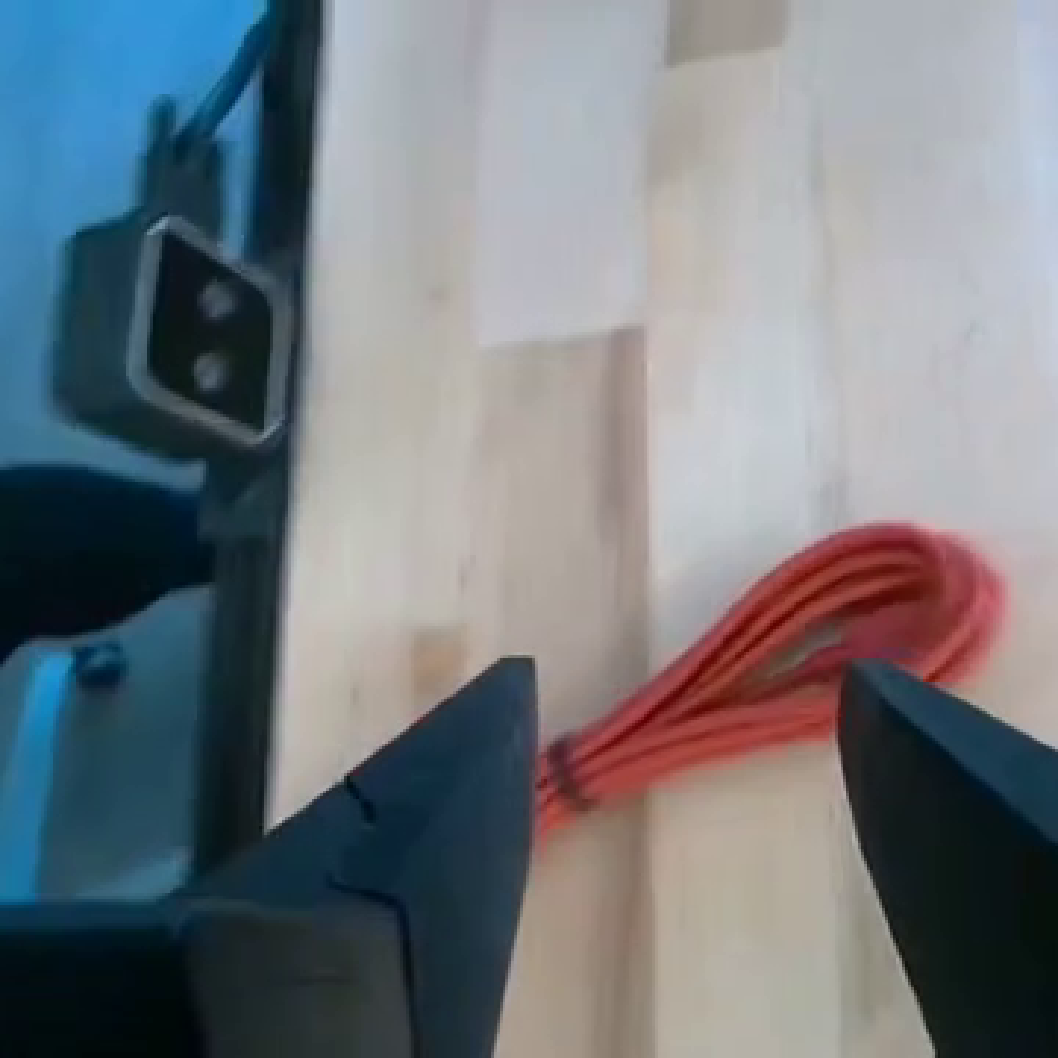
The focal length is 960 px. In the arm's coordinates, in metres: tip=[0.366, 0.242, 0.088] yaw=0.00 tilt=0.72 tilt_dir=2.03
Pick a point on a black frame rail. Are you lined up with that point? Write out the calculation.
Black frame rail: at (239, 648)
Going straight down, the gripper lands at: (817, 734)
Error right in the picture ≈ -0.146 m
Error up in the picture ≈ 0.024 m
Picture right, in the arm's axes = (cos(yaw), sin(yaw)) = (cos(0.00), sin(0.00)) = (1.000, 0.000)
Picture up, in the arm's axes = (-sin(yaw), cos(yaw)) = (0.000, 1.000)
Move = error right × picture right + error up × picture up = -0.146 × (1.000, 0.000) + 0.024 × (0.000, 1.000) = (-0.146, 0.024) m
Target = tip + move = (0.366, 0.242) + (-0.146, 0.024) = (0.220, 0.266) m
Distance to move = √((-0.146)² + 0.024²) = 0.148 m
Lined up (within 0.02 m)? 0.148 ≥ 0.02, so no
